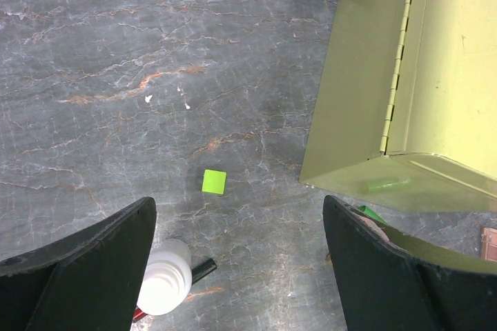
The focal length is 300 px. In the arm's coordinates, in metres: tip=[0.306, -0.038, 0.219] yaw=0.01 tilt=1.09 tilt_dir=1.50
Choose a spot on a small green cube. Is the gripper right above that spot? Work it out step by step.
Small green cube: pixel (214, 178)
Where the gripper would land: (214, 217)
Error right in the picture ≈ -0.003 m
Error up in the picture ≈ 0.042 m
Picture right, in the arm's axes = (cos(yaw), sin(yaw)) = (cos(0.01), sin(0.01)) = (1.000, 0.010)
Picture up, in the arm's axes = (-sin(yaw), cos(yaw)) = (-0.010, 1.000)
Move = error right × picture right + error up × picture up = -0.003 × (1.000, 0.010) + 0.042 × (-0.010, 1.000) = (-0.003, 0.042) m
New position = tip + move = (0.306, -0.038) + (-0.003, 0.042) = (0.303, 0.004) m
Distance to move = √((-0.003)² + 0.042²) = 0.042 m
Lined up (within 0.02 m)? 0.042 ≥ 0.02, so no
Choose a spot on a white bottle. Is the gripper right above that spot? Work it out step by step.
White bottle: pixel (167, 281)
Where the gripper would land: (214, 217)
Error right in the picture ≈ -0.038 m
Error up in the picture ≈ -0.046 m
Picture right, in the arm's axes = (cos(yaw), sin(yaw)) = (cos(0.01), sin(0.01)) = (1.000, 0.010)
Picture up, in the arm's axes = (-sin(yaw), cos(yaw)) = (-0.010, 1.000)
Move = error right × picture right + error up × picture up = -0.038 × (1.000, 0.010) + (-0.046) × (-0.010, 1.000) = (-0.038, -0.046) m
New position = tip + move = (0.306, -0.038) + (-0.038, -0.046) = (0.268, -0.084) m
Distance to move = √((-0.038)² + (-0.046)²) = 0.060 m
Lined up (within 0.02 m)? 0.060 ≥ 0.02, so no
